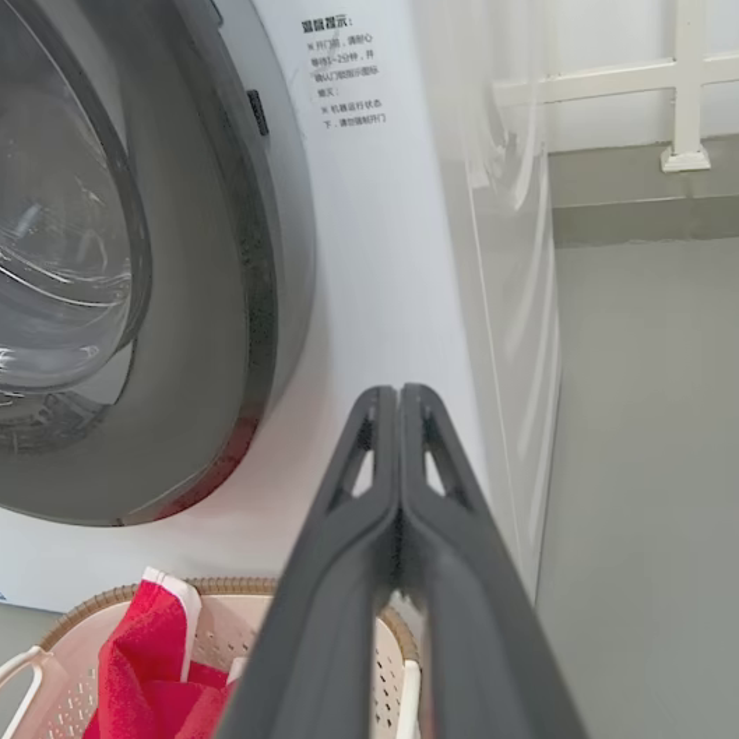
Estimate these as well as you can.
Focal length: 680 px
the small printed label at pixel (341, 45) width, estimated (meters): 0.031
